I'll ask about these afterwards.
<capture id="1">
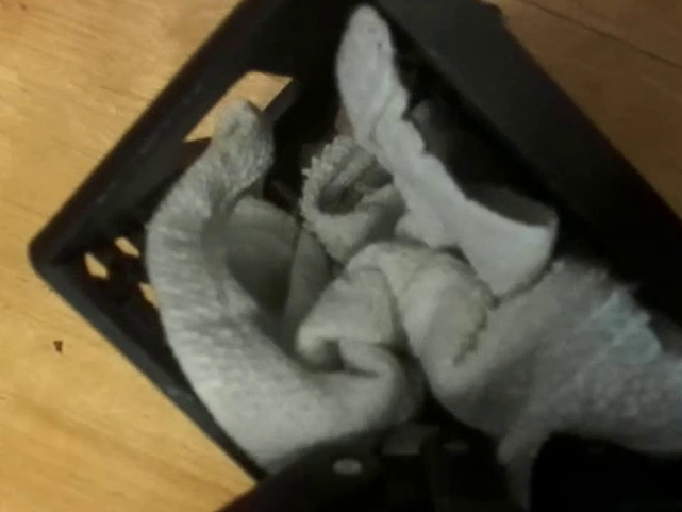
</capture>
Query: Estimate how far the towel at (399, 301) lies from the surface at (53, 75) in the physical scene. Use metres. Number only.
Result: 0.164
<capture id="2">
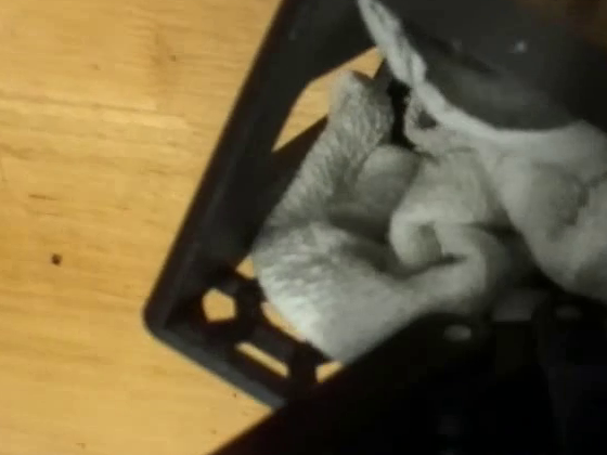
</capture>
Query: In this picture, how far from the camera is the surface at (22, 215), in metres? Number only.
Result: 0.315
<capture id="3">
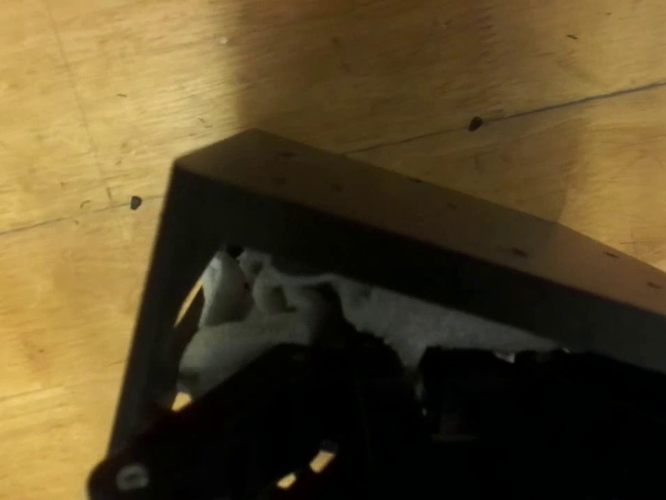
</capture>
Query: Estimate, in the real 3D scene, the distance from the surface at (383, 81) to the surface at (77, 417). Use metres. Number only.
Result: 0.213
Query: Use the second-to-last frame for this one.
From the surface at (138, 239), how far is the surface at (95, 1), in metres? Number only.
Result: 0.084
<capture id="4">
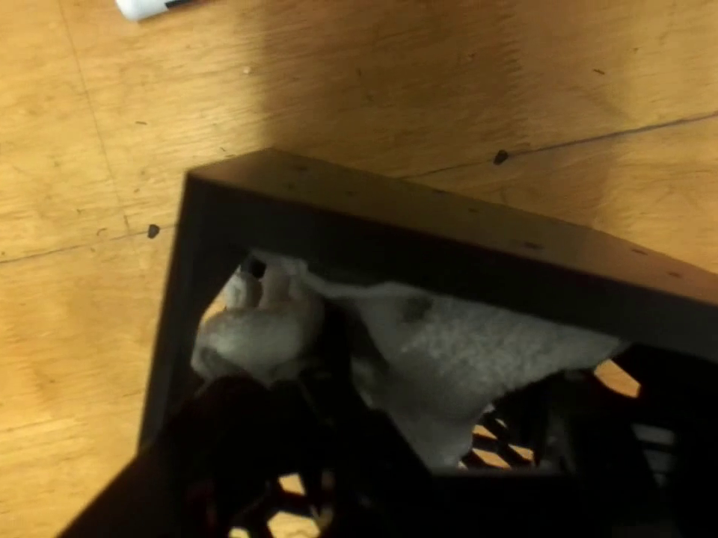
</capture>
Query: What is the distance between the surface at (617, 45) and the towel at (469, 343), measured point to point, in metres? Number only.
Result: 0.146
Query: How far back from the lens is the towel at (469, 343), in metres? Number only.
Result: 0.140
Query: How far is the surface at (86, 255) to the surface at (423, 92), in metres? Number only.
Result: 0.156
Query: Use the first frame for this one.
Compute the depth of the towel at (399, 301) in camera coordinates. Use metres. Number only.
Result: 0.146
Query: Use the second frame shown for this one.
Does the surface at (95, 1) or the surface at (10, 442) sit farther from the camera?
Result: surface at (10, 442)
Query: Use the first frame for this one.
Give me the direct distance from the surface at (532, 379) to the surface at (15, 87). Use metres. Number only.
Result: 0.201
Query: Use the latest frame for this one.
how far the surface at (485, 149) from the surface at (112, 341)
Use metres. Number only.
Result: 0.181
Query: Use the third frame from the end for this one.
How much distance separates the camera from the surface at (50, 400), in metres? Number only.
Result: 0.343
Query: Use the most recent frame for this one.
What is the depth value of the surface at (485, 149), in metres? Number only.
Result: 0.224
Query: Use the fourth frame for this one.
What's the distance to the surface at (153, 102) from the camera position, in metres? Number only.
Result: 0.214
